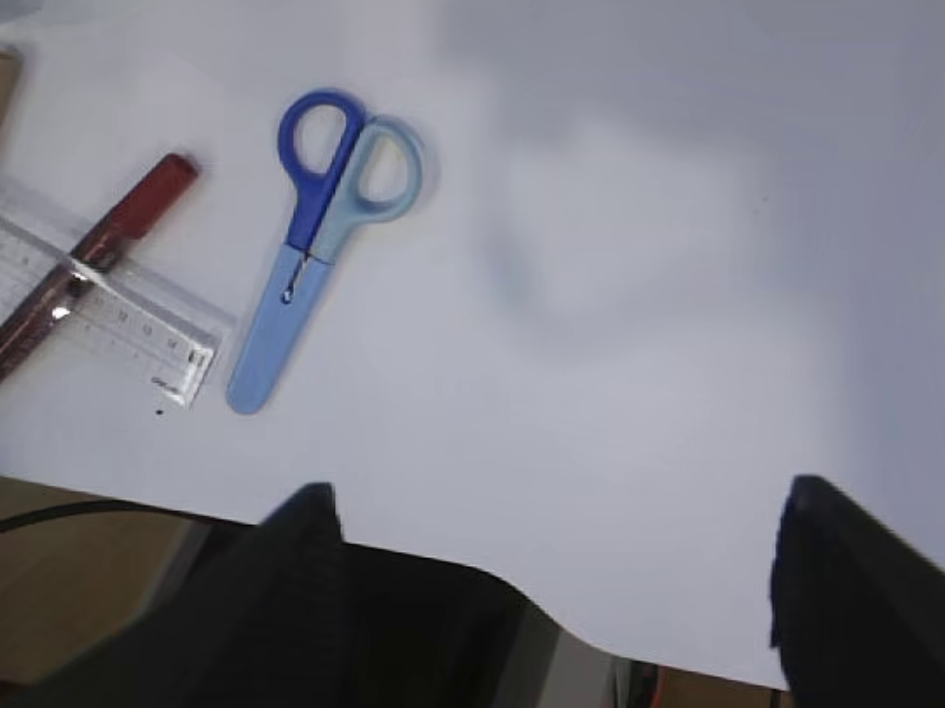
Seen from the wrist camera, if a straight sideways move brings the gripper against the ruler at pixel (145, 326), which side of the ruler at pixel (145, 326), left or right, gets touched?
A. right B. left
A
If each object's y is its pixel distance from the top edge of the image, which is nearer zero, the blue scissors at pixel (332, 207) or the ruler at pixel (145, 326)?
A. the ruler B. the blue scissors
B
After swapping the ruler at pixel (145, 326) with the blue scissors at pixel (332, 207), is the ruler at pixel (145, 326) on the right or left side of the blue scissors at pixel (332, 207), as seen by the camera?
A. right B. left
A
